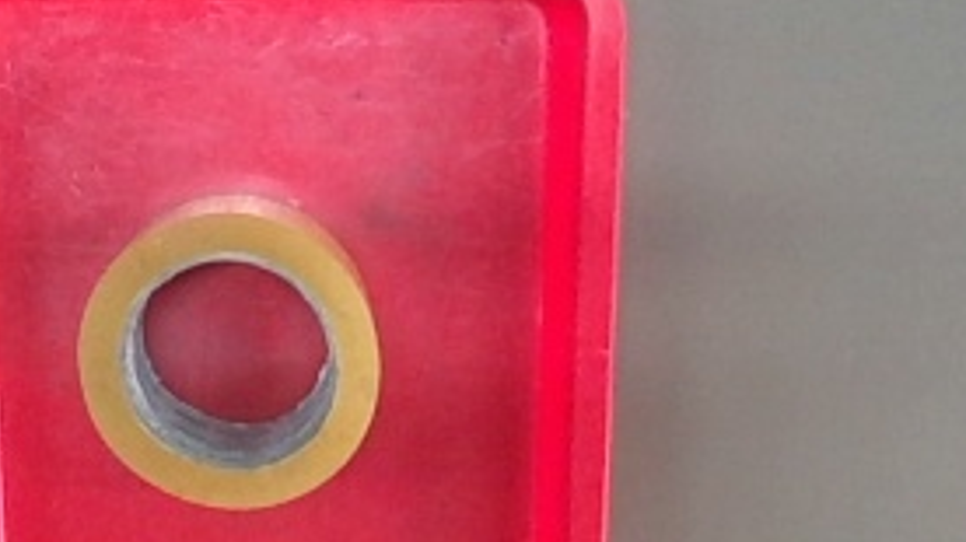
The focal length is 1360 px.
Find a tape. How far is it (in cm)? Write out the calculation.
Pixel: (208, 459)
Opposite edges: (229, 197), (229, 508)
Size in the image = 508 − 197 = 311 px
True size ≈ 11.7 cm
Depth = focal length × true size / size in the image = 1360 × 11.7 / 311 = 51.2 cm
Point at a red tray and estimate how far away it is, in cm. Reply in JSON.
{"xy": [400, 99], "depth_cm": 52.5}
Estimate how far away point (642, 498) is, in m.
0.55
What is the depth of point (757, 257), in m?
0.54
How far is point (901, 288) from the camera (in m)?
0.54
